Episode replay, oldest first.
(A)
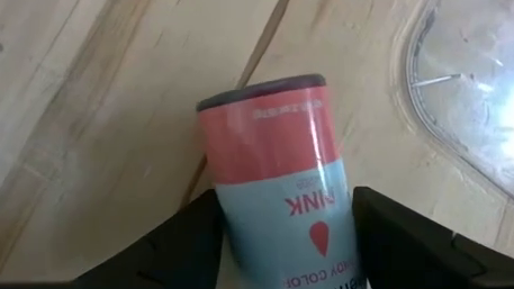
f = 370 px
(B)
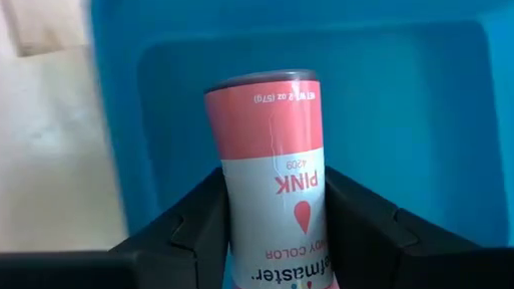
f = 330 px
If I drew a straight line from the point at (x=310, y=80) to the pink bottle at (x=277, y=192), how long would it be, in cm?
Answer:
Roughly 3.1 cm in a straight line.
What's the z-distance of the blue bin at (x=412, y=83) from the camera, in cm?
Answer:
That's 20.1 cm.
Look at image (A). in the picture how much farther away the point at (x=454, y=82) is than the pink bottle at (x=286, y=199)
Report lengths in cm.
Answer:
by 5.1 cm
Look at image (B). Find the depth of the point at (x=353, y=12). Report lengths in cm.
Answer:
Close to 16.4 cm.
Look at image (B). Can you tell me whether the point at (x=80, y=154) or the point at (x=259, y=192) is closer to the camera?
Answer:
The point at (x=259, y=192) is nearer the lens.
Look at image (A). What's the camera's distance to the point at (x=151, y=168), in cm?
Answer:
Around 10.3 cm.
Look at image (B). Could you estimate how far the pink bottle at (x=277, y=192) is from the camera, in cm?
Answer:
Approximately 8.3 cm.
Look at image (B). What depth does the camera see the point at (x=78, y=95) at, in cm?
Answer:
About 14.0 cm.
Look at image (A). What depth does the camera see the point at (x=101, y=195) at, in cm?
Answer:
Looks like 9.9 cm.
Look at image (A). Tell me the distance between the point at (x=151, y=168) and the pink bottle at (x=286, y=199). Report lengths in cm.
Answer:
Estimated: 4.1 cm.
